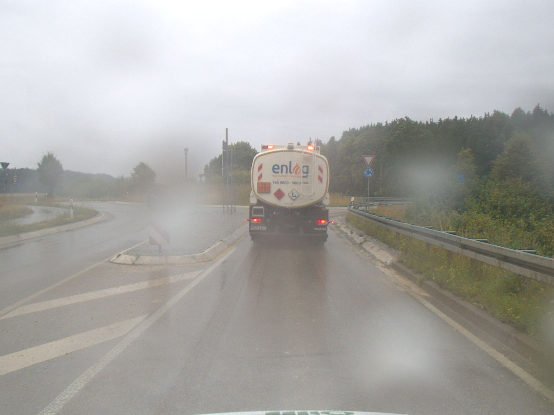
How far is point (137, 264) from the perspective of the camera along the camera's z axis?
13.4 meters

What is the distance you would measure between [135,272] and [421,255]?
22.4ft

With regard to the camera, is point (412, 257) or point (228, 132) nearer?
point (412, 257)

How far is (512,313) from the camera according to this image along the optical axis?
6699 millimetres

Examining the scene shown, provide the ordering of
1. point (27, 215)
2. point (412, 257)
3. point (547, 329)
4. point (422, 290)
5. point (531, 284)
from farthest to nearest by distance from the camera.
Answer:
1. point (27, 215)
2. point (412, 257)
3. point (422, 290)
4. point (531, 284)
5. point (547, 329)

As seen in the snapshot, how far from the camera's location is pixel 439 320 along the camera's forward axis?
7.42 m

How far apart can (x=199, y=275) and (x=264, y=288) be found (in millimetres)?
3345

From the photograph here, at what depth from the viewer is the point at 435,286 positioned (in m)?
9.43

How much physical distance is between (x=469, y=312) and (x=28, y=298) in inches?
258

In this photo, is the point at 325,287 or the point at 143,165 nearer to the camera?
the point at 143,165

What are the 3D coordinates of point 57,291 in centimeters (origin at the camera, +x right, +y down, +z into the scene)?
(-361, 131, 922)

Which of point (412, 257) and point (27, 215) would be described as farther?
point (27, 215)

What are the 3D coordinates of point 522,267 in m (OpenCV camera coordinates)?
(3.22, 0.75, 7.31)

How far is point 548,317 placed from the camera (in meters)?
6.07

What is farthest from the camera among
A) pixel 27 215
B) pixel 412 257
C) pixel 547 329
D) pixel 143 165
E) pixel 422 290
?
pixel 27 215

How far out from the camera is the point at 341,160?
16.8 metres

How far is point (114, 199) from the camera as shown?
13481 mm

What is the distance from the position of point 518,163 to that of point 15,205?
116 ft

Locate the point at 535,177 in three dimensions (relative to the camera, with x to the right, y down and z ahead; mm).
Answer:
(19235, -2151, 41512)

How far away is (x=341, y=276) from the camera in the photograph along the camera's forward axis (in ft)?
54.4

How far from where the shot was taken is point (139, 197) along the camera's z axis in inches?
537

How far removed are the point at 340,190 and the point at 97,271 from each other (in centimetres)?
742

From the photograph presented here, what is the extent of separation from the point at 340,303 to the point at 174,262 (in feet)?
18.3
